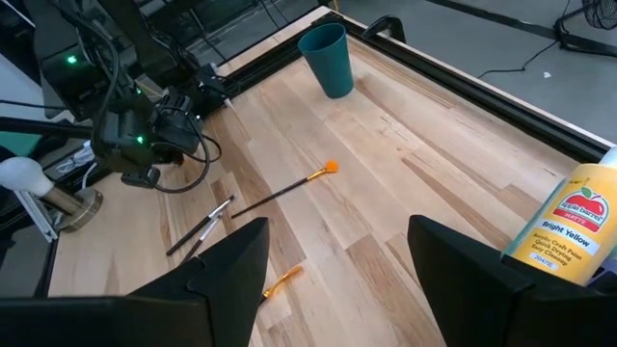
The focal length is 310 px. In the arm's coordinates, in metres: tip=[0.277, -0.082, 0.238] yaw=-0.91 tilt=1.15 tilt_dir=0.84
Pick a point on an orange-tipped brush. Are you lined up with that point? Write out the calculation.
Orange-tipped brush: at (331, 168)
Spot straight below the gripper: below the picture
Gap right in the picture ≈ -0.076 m
Gap up in the picture ≈ 0.266 m
Picture right, in the arm's axes = (cos(yaw), sin(yaw)) = (cos(-0.91), sin(-0.91)) = (0.614, -0.790)
Picture up, in the arm's axes = (-sin(yaw), cos(yaw)) = (0.790, 0.614)
Move = gap right × picture right + gap up × picture up = -0.076 × (0.614, -0.790) + 0.266 × (0.790, 0.614) = (0.163, 0.223) m
New position = tip + move = (0.277, -0.082) + (0.163, 0.223) = (0.440, 0.141) m
Length of the move = √(0.163² + 0.223²) = 0.276 m
Lined up (within 0.02 m)? 0.276 ≥ 0.02, so no
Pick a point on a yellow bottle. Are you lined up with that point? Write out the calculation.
Yellow bottle: at (566, 240)
Spot straight below the gripper: below the picture
Gap right in the picture ≈ 0.122 m
Gap up in the picture ≈ 0.057 m
Picture right, in the arm's axes = (cos(yaw), sin(yaw)) = (cos(-0.91), sin(-0.91)) = (0.614, -0.790)
Picture up, in the arm's axes = (-sin(yaw), cos(yaw)) = (0.790, 0.614)
Move = gap right × picture right + gap up × picture up = 0.122 × (0.614, -0.790) + 0.057 × (0.790, 0.614) = (0.120, -0.061) m
New position = tip + move = (0.277, -0.082) + (0.120, -0.061) = (0.397, -0.143) m
Length of the move = √(0.120² + (-0.061)²) = 0.135 m
Lined up (within 0.02 m)? 0.135 ≥ 0.02, so no
